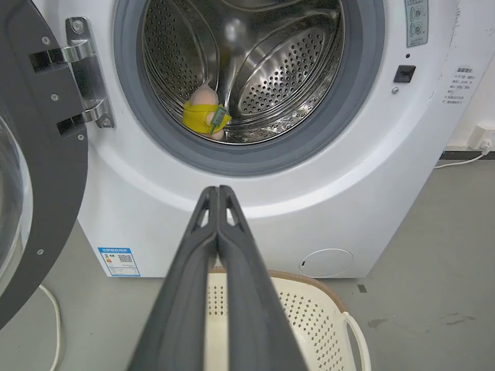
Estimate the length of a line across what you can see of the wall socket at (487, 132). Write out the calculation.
Actual size ≈ 11.1 cm
Edges: (478, 149), (493, 123)
Size in the image = √((493 - 478)² + (149 - 123)²) = 30 px
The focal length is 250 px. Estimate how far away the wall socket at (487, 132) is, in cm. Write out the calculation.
Depth = focal length × actual size / size in the image = 250 × 11.1 / 30 = 92.5 cm
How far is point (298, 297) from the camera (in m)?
0.473
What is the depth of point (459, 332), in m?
0.503
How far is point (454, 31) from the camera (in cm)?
27.3
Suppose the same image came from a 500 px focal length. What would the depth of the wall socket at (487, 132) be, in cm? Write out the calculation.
Depth = focal length × actual size / size in the image = 500 × 11.1 / 30 = 185.0 cm
